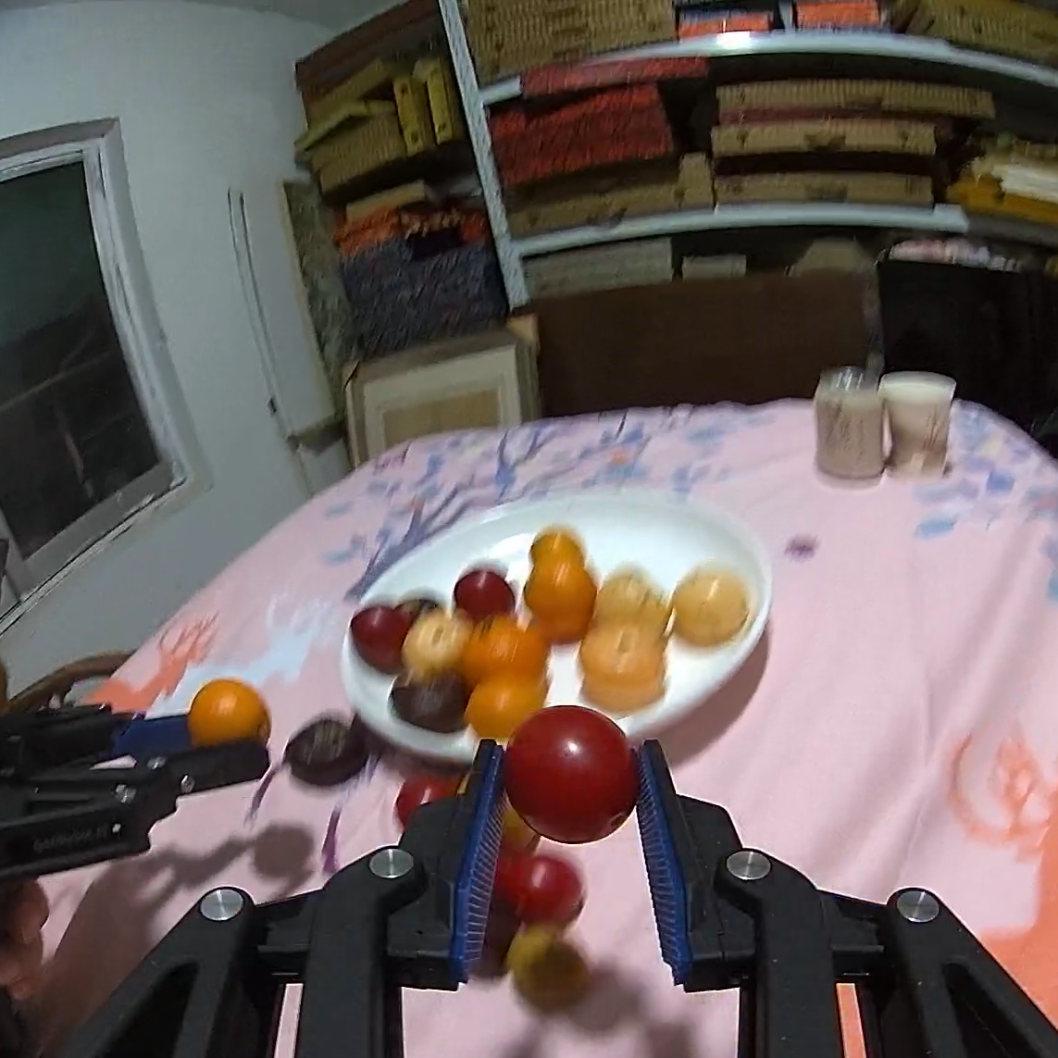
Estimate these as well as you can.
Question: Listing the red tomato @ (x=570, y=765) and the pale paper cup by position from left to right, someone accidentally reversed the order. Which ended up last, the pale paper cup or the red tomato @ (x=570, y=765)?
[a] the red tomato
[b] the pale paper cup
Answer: a

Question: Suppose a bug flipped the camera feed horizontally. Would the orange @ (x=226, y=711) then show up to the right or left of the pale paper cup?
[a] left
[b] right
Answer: b

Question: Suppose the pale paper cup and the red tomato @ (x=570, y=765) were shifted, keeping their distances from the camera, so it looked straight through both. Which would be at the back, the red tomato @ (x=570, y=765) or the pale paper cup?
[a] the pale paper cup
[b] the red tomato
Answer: a

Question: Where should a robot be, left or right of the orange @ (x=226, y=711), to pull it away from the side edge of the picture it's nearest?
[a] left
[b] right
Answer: b

